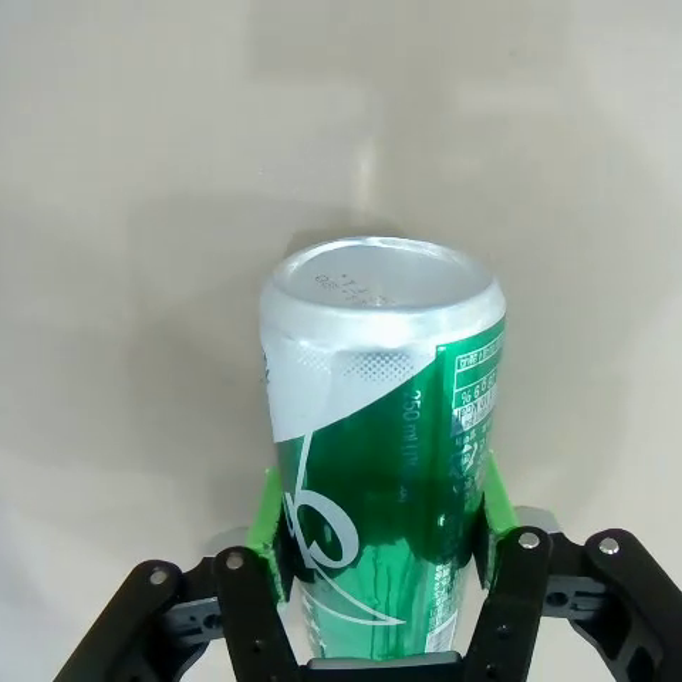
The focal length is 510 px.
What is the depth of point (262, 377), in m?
0.15
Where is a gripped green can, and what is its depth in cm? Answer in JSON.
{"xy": [387, 468], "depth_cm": 9.7}
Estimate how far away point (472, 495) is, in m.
0.11
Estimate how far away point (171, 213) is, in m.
0.12
